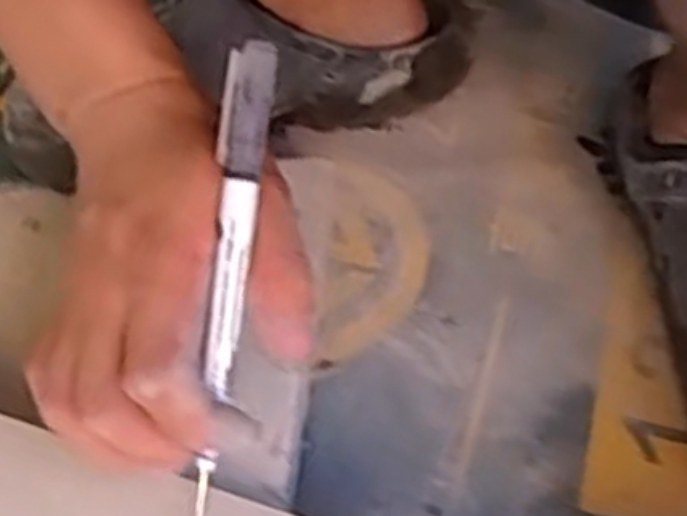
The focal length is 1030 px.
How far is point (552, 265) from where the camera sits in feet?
1.662

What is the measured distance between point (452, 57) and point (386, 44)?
0.133ft

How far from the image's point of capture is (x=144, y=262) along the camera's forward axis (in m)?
0.335

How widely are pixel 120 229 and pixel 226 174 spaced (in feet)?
0.132

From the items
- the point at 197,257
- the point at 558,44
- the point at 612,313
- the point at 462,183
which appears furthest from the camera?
the point at 558,44

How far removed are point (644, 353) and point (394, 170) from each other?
167 mm

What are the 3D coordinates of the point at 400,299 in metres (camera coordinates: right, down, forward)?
(0.028, 0.020, 0.498)

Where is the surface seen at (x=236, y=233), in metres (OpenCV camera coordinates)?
(-0.036, -0.008, 0.340)

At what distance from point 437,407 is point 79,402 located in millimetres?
178

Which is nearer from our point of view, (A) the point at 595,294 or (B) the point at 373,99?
(A) the point at 595,294

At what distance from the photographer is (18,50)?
37.0 centimetres

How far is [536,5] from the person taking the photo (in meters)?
0.653

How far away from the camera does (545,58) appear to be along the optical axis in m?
0.605

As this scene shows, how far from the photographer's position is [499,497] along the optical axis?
1.384ft

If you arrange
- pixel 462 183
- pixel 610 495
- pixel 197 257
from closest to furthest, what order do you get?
1. pixel 197 257
2. pixel 610 495
3. pixel 462 183

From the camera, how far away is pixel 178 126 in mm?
357

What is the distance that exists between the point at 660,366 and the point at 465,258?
106 millimetres

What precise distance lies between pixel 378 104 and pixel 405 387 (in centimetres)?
17.9

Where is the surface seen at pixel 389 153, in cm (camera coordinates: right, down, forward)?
(2.6, -5.8, 57.3)

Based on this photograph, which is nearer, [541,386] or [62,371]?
[62,371]

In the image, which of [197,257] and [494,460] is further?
[494,460]

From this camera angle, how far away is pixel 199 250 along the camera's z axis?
33.6 cm

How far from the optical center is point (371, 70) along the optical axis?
55.9 centimetres
